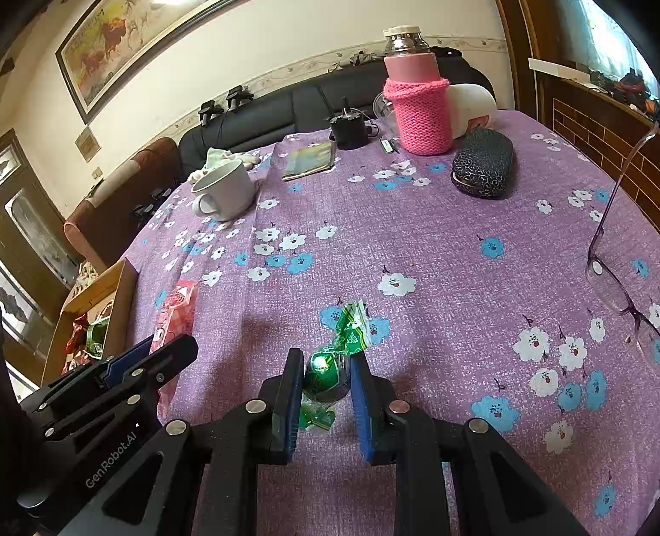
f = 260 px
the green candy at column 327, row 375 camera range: 103 mm
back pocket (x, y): back pocket not visible
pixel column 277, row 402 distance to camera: 78 mm
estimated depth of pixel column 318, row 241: 250 mm
